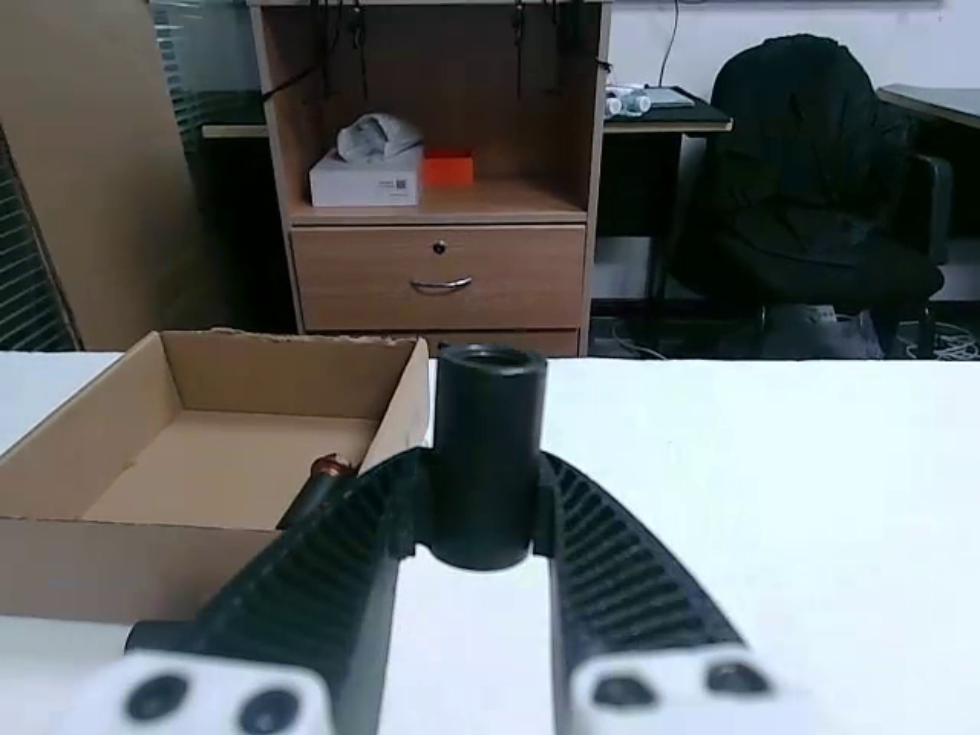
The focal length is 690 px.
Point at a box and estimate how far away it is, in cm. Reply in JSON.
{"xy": [389, 182], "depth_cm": 116.8}
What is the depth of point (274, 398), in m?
0.392
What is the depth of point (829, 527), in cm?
31.6
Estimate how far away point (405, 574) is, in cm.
29.1
